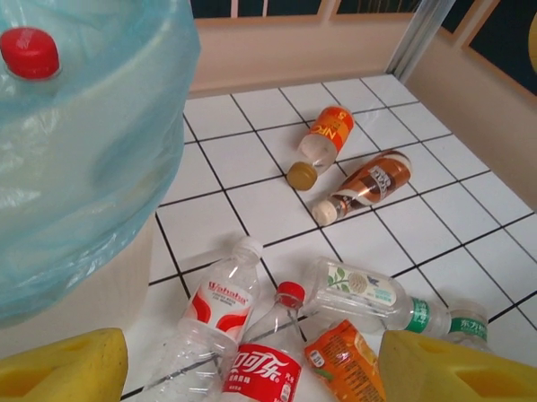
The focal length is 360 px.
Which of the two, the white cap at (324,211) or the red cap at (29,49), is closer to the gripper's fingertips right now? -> red cap
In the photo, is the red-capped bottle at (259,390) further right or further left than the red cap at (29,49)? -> right
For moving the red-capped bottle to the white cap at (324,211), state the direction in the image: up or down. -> up
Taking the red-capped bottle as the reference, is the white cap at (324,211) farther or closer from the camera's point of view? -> farther
